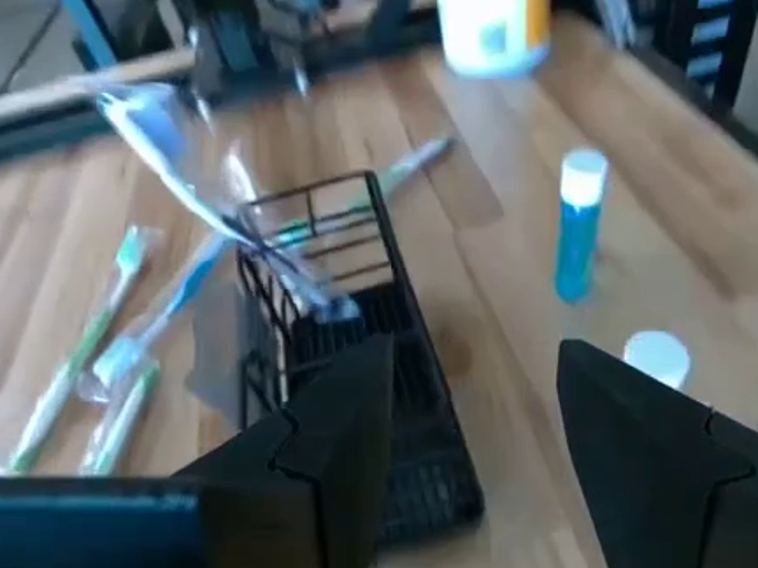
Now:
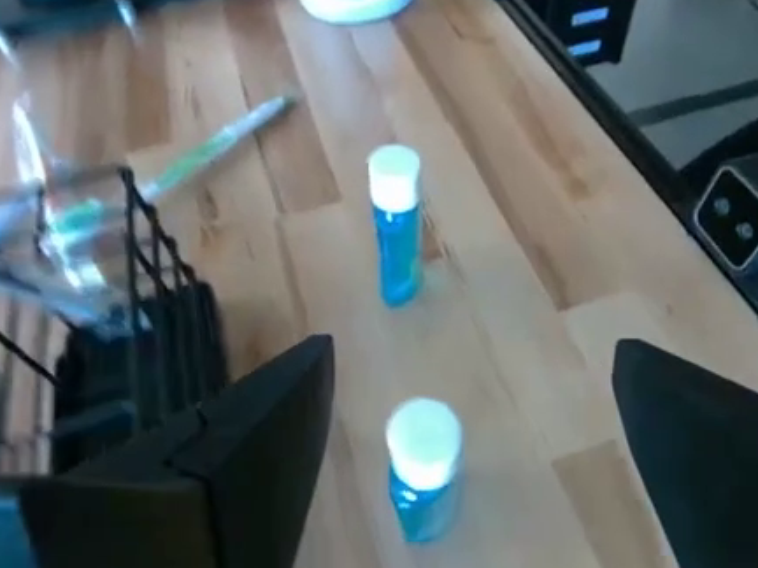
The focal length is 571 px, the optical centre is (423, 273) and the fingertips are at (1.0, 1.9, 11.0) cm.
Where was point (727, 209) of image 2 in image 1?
out of view
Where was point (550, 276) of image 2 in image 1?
[713, 274]
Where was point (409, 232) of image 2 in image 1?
[591, 226]
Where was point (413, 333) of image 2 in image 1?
[591, 324]
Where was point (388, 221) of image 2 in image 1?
[576, 214]
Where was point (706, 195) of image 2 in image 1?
out of view
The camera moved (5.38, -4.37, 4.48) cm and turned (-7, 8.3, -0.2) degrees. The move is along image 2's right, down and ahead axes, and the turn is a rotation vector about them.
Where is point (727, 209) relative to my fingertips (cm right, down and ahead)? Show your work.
In image 1: out of view, so can't triangulate
Depth by eye ≈ 29.0 cm
Right of the camera ≈ 15.6 cm
Down from the camera ≈ -3.3 cm
Offset = (right, down, depth) - fingertips = (15.6, -3.3, 29.0) - (1.0, 1.9, 11.0) = (14.6, -5.2, 18.0) cm
Between the fingers? no
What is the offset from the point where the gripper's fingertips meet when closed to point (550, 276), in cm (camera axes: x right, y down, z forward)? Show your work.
In image 1: (713, 274)
Lens distortion: small
With the camera's turn undone = (713, 274) rotated by (7, -8.3, 0.2) degrees = (617, 207)
Parallax in y = 207 - 276 = -69 px
Pixels from centre = 207 - 273 = -66 px
Depth = (focal length × move down - pixels from centre × move ahead) / parallax = (571 × (-4.37) - (-66) × 4.48) / (-69) = (-2495.27 - (-295.68)) / (-69) = -2199.59 / (-69) = 31.9 cm
Right of the camera = (x - centre x) × depth / focal length = (550 - 423) × 31.9 / 571 = 7.1 cm
Down from the camera = (y - centre y) × depth / focal length = (276 - 273) × 31.9 / 571 = 0.2 cm
Offset = (right, down, depth) - fingertips = (7.1, 0.2, 31.9) - (1.0, 1.9, 11.0) = (6.1, -1.7, 20.9) cm
Between the fingers? no
